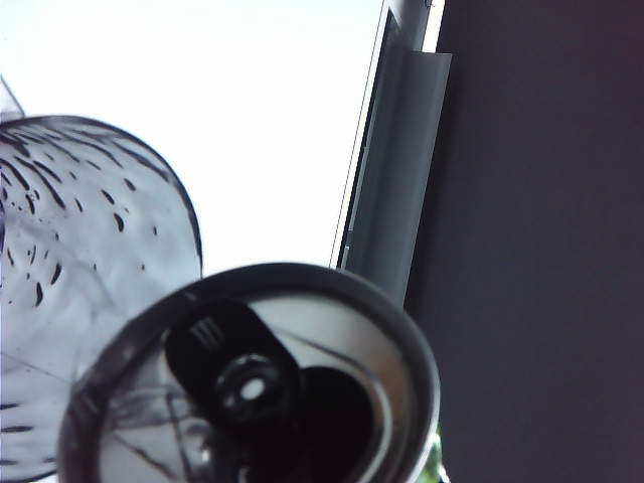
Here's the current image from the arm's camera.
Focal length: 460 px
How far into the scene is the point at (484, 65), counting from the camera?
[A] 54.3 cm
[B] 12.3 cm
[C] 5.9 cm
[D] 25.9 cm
[A]
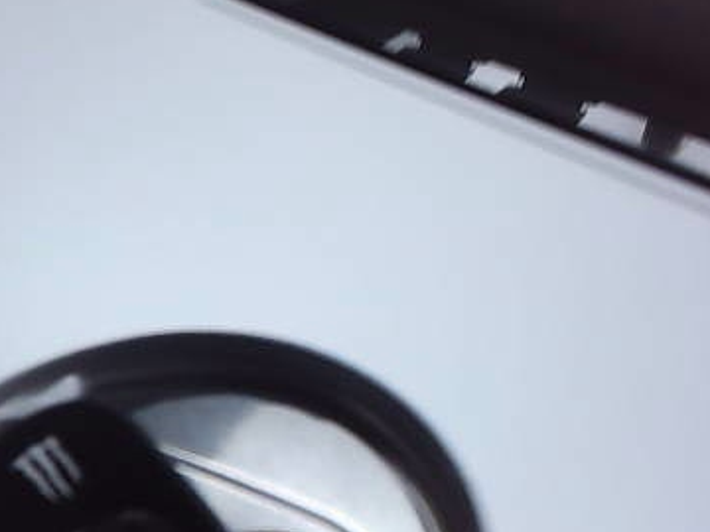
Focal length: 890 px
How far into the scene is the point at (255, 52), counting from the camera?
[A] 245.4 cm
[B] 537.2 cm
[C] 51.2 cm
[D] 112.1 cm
[C]
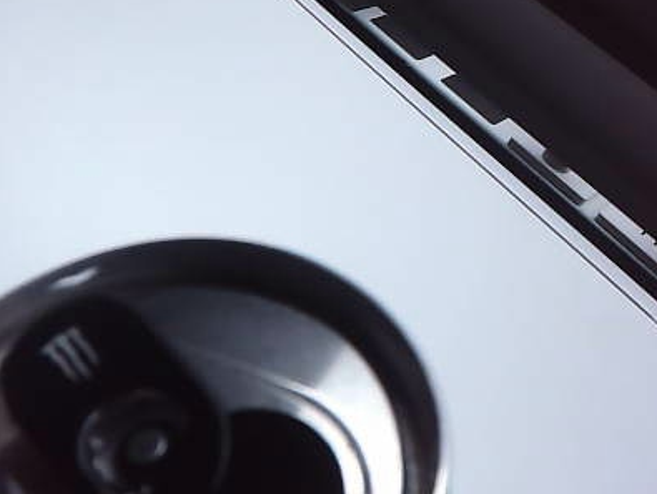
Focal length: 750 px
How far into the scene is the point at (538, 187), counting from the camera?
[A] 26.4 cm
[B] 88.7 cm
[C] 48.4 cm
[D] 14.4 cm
[C]
